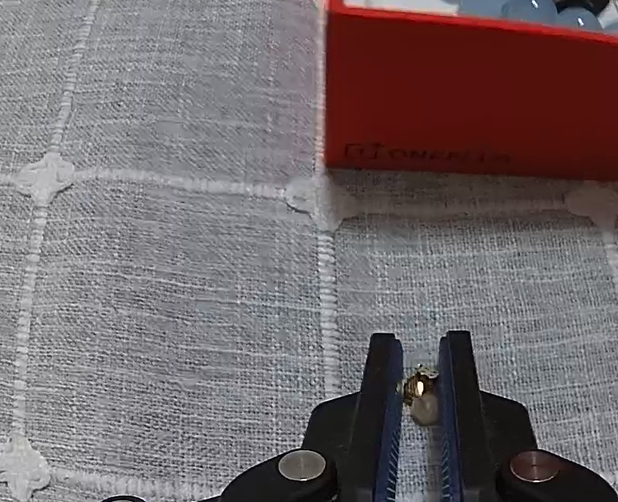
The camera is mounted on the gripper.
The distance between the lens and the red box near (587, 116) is 0.11 m.
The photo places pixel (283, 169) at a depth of 0.14 m.
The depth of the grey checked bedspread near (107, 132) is 0.15 m.
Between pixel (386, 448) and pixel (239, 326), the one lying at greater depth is pixel (239, 326).
